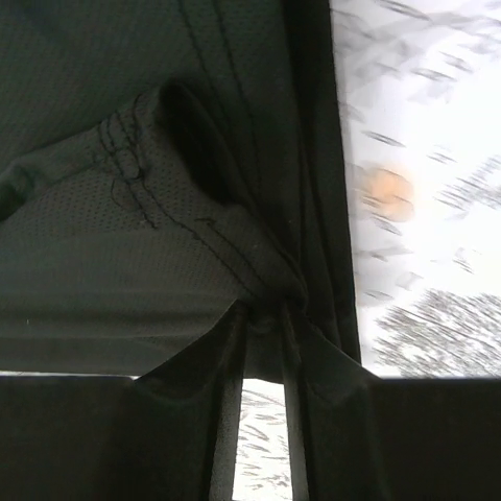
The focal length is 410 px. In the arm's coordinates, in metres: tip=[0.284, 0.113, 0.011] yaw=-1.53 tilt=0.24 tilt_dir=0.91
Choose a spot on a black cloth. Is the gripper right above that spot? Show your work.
Black cloth: pixel (138, 162)
Spot straight below the gripper: (263, 307)
Gap right in the image ≈ -0.037 m
Gap up in the image ≈ 0.056 m
Image right, in the arm's axes = (cos(yaw), sin(yaw)) = (cos(-1.53), sin(-1.53)) = (0.041, -0.999)
Image up, in the arm's axes = (-sin(yaw), cos(yaw)) = (0.999, 0.041)
Move = gap right × image right + gap up × image up = -0.037 × (0.041, -0.999) + 0.056 × (0.999, 0.041) = (0.054, 0.039) m
New position = tip + move = (0.284, 0.113) + (0.054, 0.039) = (0.338, 0.152) m
Length of the move = √(0.054² + 0.039²) = 0.067 m
Lined up (within 0.02 m)? 0.067 ≥ 0.02, so no
